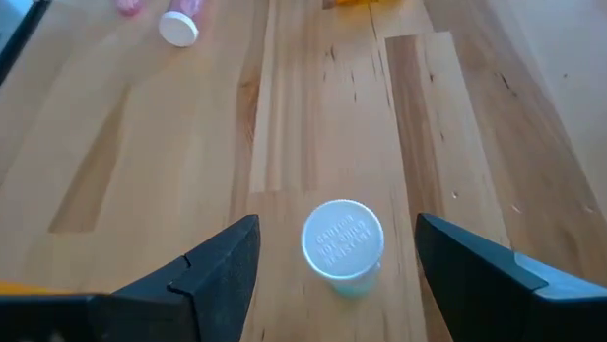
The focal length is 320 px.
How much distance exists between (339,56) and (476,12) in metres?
0.101

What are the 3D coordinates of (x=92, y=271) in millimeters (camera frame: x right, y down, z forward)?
(-116, 55, 176)

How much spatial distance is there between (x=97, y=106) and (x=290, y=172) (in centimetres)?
16.1

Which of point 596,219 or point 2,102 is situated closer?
point 596,219

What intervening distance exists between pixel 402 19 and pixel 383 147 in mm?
110

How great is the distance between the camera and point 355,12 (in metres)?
0.239

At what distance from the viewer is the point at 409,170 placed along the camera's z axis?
172mm

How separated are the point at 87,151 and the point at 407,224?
0.211 metres

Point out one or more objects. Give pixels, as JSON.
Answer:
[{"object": "white-capped bottle", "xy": [343, 241]}]

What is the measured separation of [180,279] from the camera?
0.063 m

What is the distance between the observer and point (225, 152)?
19.8 centimetres

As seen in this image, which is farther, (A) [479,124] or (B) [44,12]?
(B) [44,12]

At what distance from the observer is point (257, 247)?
0.102 m

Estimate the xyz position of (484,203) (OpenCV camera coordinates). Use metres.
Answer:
(0.091, 0.016, 0.157)

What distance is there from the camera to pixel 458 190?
16.2cm

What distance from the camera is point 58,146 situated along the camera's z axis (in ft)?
0.738

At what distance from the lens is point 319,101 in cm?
20.4

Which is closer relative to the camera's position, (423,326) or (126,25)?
(423,326)
